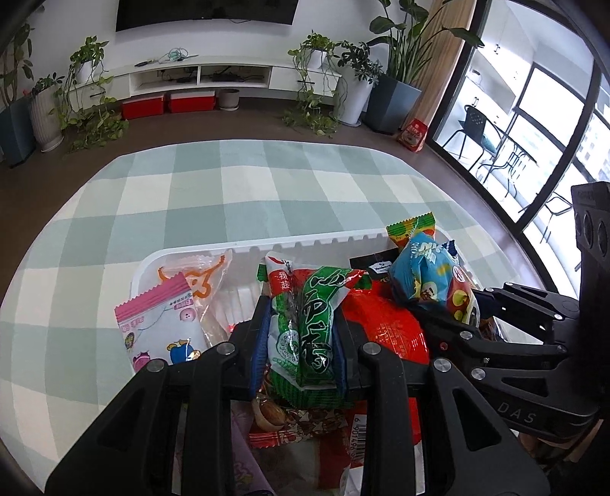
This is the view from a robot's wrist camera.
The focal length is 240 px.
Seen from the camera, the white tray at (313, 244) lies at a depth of 16.6 centimetres.
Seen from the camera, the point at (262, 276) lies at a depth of 14.0 centimetres.
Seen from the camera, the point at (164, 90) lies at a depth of 120.6 centimetres.
